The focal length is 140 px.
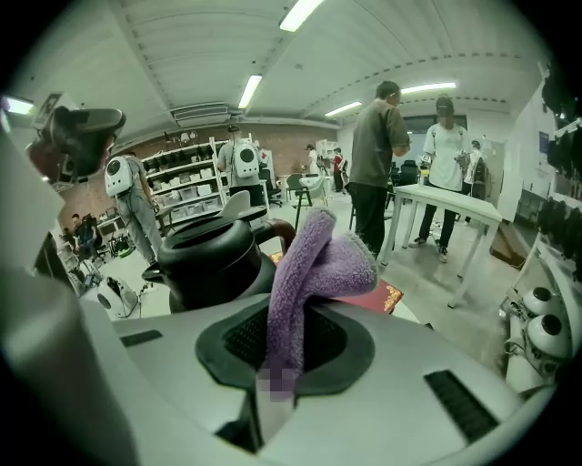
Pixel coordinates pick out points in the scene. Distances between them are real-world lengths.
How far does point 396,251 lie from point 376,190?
1039mm

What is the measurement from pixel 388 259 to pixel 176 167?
14.258 feet

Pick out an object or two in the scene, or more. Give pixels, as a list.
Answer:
- kettle (208, 260)

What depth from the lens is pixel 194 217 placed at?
318.9 centimetres

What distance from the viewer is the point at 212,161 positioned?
9.802 ft

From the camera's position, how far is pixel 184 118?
2.215m

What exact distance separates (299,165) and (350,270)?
5.048 meters

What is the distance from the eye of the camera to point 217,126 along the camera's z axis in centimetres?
311.7

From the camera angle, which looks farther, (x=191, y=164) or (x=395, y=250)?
(x=191, y=164)

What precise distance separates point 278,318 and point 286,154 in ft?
16.088

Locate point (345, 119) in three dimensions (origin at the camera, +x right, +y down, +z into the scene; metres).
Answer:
(2.092, -4.165, 4.246)

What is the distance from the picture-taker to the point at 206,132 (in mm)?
3048

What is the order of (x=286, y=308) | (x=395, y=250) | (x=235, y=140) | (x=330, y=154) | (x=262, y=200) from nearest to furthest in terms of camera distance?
(x=286, y=308) → (x=395, y=250) → (x=235, y=140) → (x=262, y=200) → (x=330, y=154)

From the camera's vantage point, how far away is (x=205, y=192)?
3.122 m

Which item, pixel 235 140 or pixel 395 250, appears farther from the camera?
pixel 235 140

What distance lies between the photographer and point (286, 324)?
0.080m

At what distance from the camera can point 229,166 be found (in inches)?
68.82

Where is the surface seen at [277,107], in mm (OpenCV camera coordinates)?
(-380, -3592, 3307)
